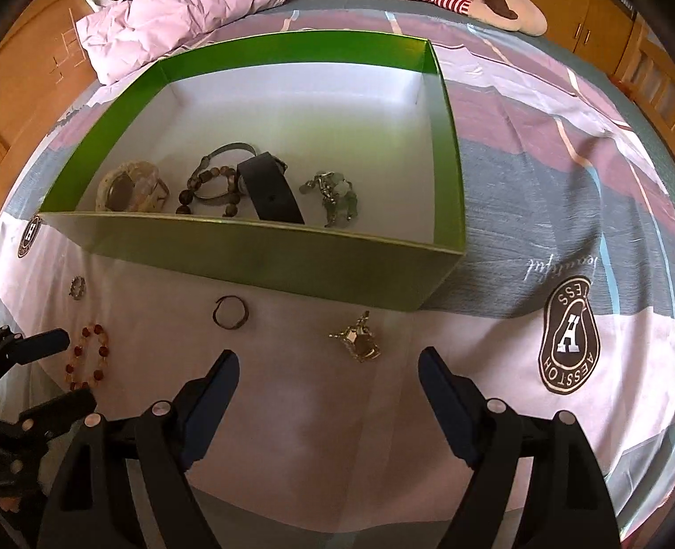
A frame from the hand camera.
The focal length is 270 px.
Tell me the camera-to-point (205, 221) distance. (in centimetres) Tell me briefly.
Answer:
8.7 centimeters from the camera.
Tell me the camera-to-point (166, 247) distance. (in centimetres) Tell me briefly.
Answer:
11.9 centimeters from the camera.
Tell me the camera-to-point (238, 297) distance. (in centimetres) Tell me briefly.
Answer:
14.9 centimeters from the camera.
